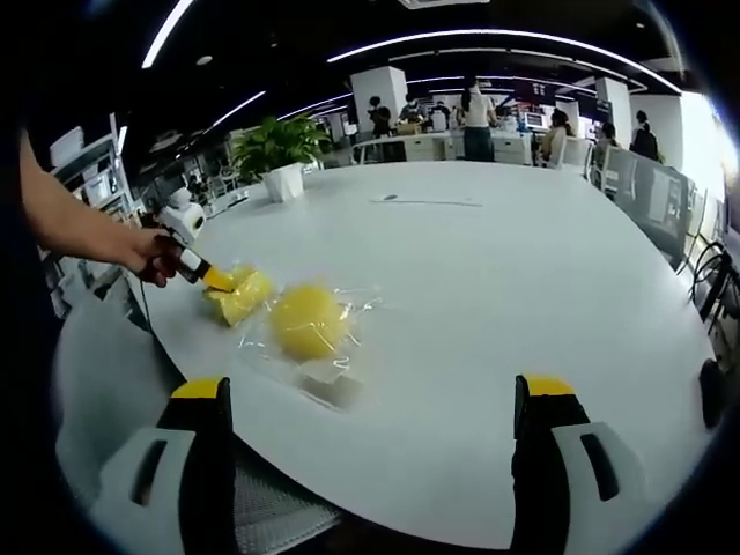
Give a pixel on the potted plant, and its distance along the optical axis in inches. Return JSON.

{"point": [278, 150], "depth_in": 28.5}

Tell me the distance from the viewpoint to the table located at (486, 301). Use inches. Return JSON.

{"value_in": 10.1}

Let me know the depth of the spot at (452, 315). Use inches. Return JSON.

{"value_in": 9.8}

